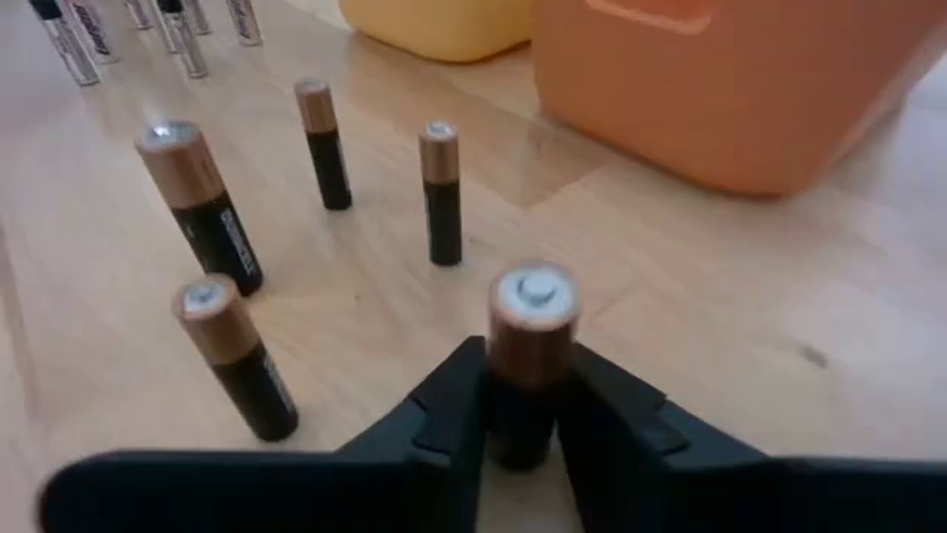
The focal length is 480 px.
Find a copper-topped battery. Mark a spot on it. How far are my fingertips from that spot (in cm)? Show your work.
Where the fingertips would meet: pixel (522, 350), depth ≈ 10.9 cm
Copper-topped battery: pixel (172, 145), depth ≈ 10.4 cm
Ahead = object depth - fingertip depth = 10.4 - 10.9 = -0.5 cm
Right of the fingertips ≈ -7.7 cm
Down from the fingertips ≈ -4.6 cm
Distance = √(ahead² + right² + down²) = √((-0.5)² + (-7.7)² + (-4.6)²) = 9.0 cm
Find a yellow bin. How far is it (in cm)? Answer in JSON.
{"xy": [449, 30], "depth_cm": 23.9}
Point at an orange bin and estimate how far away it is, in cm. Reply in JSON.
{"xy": [734, 88], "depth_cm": 13.8}
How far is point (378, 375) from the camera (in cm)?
11.7
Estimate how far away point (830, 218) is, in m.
0.159
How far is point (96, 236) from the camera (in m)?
0.158
